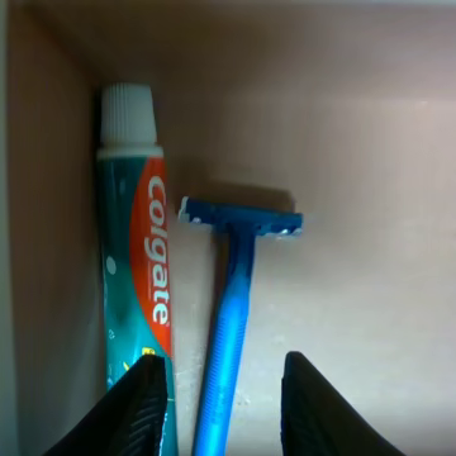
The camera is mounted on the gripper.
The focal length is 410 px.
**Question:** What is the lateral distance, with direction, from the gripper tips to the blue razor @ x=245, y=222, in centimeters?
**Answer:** right 1.2 cm

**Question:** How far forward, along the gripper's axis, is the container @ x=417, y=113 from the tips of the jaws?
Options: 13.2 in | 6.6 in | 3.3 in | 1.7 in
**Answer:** 3.3 in

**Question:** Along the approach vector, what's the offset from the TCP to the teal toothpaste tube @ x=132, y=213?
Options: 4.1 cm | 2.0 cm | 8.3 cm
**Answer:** 4.1 cm

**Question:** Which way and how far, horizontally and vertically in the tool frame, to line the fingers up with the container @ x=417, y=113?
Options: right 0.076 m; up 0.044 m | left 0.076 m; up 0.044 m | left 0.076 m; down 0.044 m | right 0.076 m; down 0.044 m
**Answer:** right 0.076 m; up 0.044 m

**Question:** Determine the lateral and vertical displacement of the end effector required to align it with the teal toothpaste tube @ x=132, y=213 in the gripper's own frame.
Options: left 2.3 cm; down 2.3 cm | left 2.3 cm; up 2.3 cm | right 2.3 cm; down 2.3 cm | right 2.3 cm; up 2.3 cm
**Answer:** left 2.3 cm; up 2.3 cm

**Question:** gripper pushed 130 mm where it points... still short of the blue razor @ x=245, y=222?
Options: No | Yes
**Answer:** No

